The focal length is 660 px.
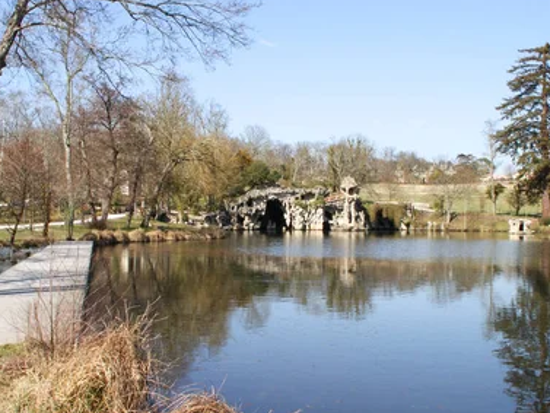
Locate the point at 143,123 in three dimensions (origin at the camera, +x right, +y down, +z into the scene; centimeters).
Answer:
(-690, -437, 3491)

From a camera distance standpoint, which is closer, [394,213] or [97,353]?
[97,353]

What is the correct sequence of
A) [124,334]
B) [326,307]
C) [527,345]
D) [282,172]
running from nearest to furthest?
[124,334] < [527,345] < [326,307] < [282,172]

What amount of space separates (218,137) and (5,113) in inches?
556

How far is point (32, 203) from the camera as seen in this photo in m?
26.6

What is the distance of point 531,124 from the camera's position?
1916 inches

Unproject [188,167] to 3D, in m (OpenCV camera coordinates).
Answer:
(-5.32, -2.44, 41.00)

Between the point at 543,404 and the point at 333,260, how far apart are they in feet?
56.7

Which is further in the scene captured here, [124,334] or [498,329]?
[498,329]

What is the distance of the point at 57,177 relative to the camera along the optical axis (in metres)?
30.2

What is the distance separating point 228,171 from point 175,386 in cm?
3554

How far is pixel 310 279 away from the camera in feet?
62.0

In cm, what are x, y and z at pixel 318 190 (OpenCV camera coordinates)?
(333, -122, 5015)

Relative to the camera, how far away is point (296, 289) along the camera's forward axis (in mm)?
16661

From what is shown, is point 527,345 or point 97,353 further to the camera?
point 527,345

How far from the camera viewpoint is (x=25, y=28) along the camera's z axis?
11.0m

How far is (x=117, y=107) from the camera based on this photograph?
29.9 meters

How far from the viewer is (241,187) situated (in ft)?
165

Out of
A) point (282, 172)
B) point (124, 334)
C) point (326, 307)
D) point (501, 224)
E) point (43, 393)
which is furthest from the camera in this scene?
point (282, 172)

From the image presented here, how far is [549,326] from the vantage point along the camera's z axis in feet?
40.0

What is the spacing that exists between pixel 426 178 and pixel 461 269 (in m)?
58.4

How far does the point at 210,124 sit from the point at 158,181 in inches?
646

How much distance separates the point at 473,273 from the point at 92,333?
1593 centimetres
